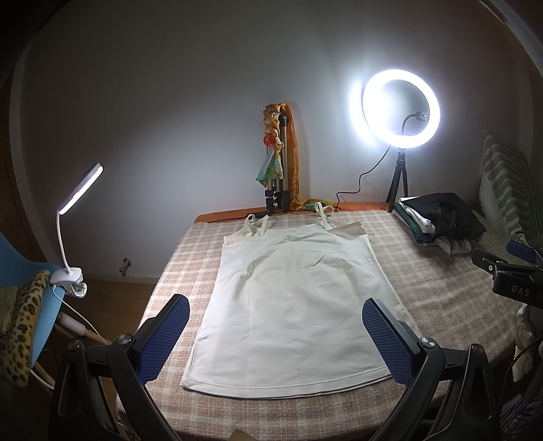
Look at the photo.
How much distance lies between the surface at x=217, y=400 and the surface at x=148, y=272, point to point? Roughly is fine. 824 millimetres
Please give distance of the surface at x=195, y=127 from the surface at x=256, y=381. Roughly is fine. 654 millimetres
Please compare the surface at x=411, y=146 and the surface at x=217, y=400 and say which is nearer to the camera. the surface at x=217, y=400
how far away is the surface at x=190, y=141 from the surface at x=313, y=137
Roughly is fine. 379 millimetres
The surface at x=148, y=272 nearer to the lens than the surface at x=313, y=137? no
Need to know if the surface at x=190, y=141 is further from the camera than the surface at x=256, y=381. yes
